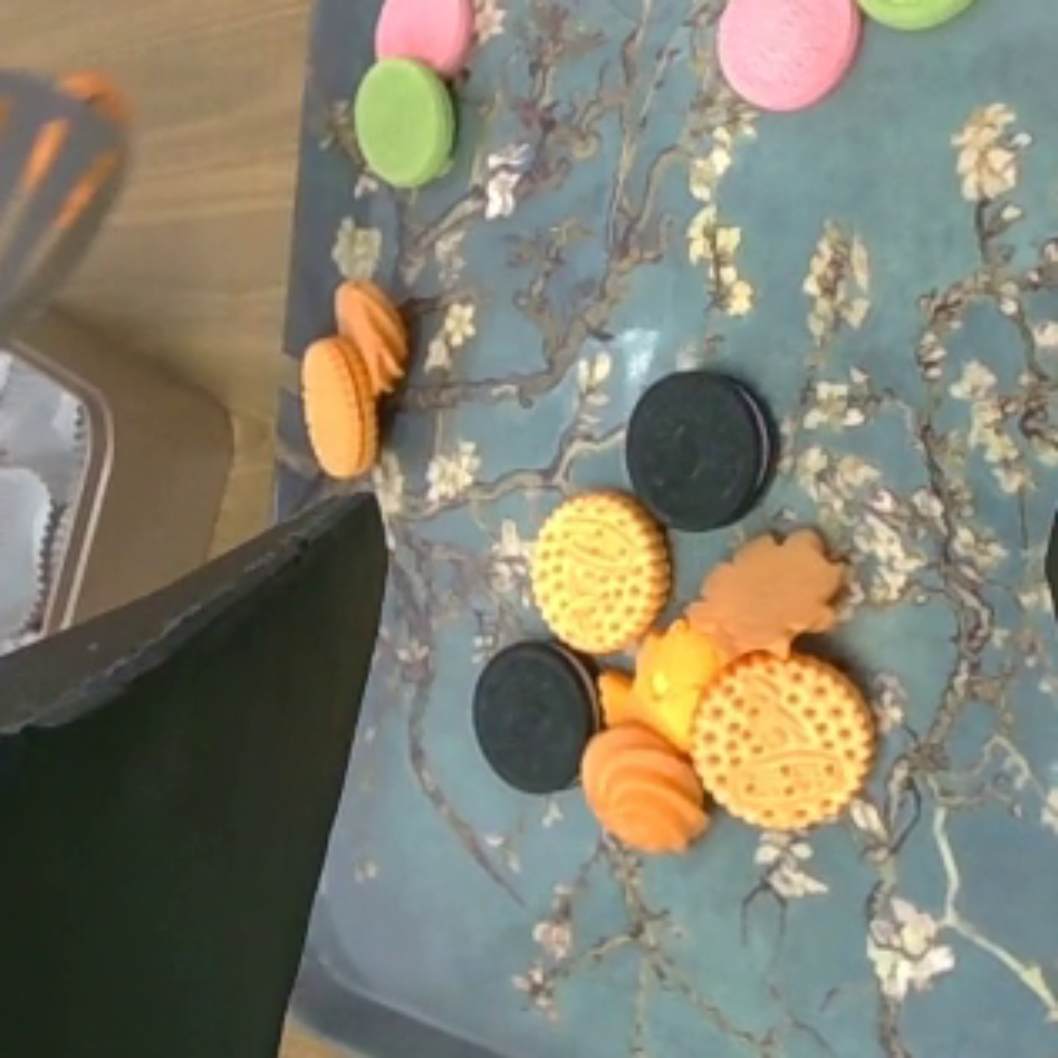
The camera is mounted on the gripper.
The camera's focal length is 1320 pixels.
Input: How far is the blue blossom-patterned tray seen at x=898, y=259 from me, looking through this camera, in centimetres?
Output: 35.8
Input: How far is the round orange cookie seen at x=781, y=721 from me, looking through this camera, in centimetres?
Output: 34.2
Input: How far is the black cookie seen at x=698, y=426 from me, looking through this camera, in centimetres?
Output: 37.4
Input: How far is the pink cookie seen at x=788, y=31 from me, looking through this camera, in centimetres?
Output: 37.8
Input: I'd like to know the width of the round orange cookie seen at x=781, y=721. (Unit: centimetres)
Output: 4.7
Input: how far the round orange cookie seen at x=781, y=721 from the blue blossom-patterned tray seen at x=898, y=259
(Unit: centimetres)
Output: 12.7
